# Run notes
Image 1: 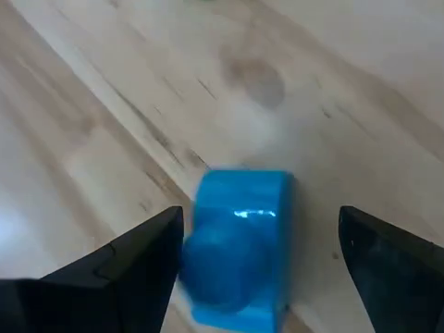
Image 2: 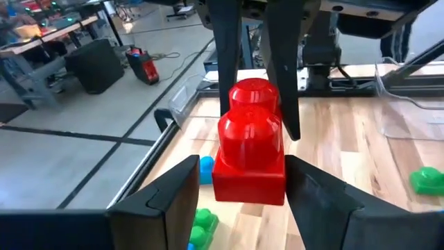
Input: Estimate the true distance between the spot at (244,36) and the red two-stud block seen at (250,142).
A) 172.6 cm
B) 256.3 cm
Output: A
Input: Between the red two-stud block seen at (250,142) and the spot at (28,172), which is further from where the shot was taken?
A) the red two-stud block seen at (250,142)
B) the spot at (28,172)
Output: B
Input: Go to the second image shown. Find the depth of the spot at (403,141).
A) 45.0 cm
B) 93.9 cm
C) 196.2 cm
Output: A
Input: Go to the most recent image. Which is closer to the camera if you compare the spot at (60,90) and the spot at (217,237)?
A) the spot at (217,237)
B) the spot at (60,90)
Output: A
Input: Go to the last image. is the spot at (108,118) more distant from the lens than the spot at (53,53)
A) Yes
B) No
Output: B
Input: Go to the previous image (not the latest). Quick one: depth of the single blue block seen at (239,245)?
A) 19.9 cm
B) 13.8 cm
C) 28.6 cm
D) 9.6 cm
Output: D
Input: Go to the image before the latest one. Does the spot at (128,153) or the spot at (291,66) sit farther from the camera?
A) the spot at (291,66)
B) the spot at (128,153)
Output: B
